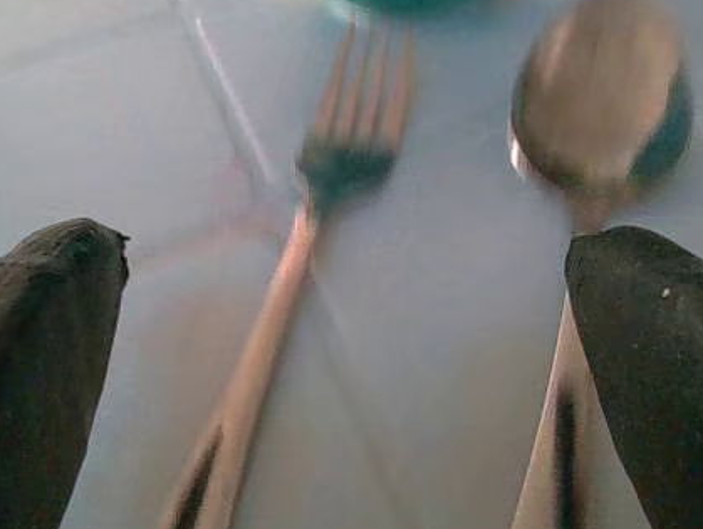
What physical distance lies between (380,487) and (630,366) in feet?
0.144

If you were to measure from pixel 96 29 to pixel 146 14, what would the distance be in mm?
18

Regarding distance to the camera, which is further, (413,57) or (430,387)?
(413,57)

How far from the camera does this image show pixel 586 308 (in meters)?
0.101

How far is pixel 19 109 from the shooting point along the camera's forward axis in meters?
0.194

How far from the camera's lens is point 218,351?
128mm

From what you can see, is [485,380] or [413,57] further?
[413,57]

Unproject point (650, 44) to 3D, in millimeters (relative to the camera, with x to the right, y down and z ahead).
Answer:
(68, -50, 154)

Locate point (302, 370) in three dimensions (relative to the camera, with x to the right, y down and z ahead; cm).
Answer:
(-0.9, 1.9, 12.5)

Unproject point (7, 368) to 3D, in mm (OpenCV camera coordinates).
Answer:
(-33, 10, 64)

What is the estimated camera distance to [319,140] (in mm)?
172

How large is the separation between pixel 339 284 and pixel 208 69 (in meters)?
0.099

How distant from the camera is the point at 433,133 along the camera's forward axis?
17.2 cm

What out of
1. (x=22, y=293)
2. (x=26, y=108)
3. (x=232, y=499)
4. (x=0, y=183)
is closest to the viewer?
(x=22, y=293)

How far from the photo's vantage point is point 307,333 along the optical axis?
13.1 cm

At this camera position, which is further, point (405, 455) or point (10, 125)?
point (10, 125)

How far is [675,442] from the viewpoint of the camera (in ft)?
0.250

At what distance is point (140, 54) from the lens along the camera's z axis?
0.695 feet

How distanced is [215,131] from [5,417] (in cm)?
12.6

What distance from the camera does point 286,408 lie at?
0.393ft

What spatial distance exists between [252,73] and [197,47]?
2.7 cm

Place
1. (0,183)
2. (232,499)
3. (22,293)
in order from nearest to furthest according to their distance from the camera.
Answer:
(22,293) < (232,499) < (0,183)
